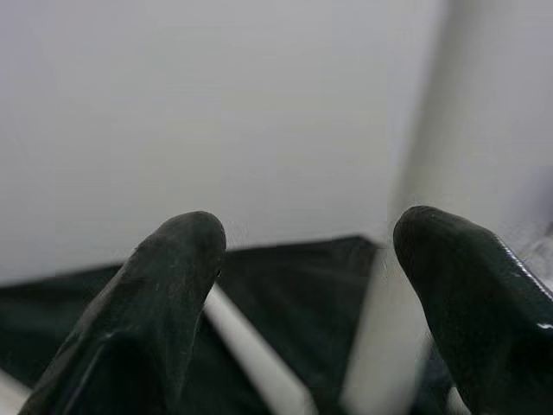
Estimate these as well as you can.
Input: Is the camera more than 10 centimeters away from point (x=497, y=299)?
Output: No
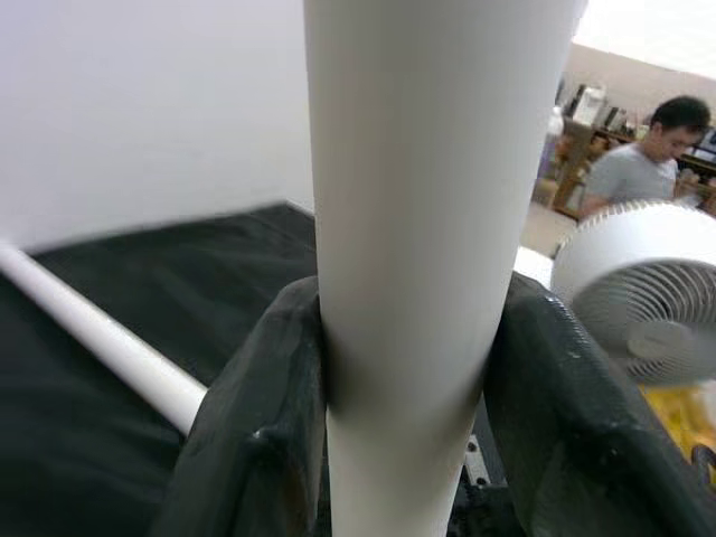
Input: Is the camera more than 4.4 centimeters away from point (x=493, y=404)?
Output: Yes
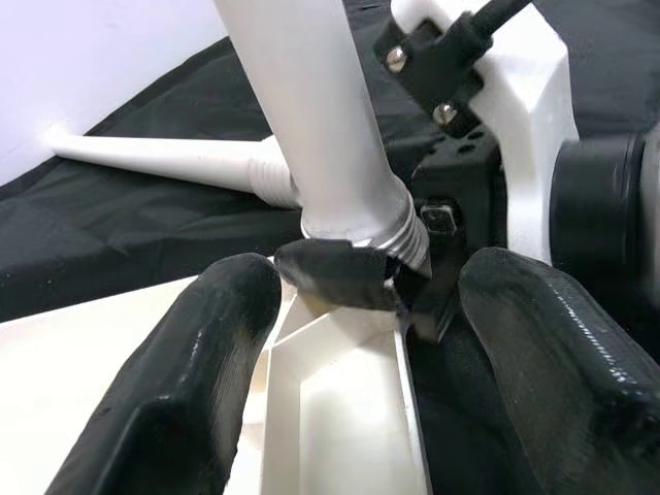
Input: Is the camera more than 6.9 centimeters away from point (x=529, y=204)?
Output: Yes
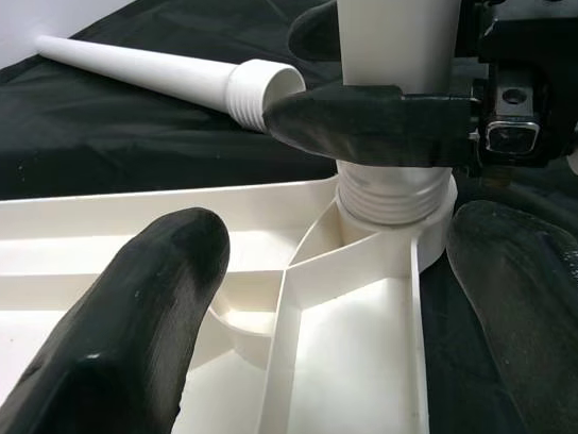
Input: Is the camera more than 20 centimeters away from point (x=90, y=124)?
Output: Yes
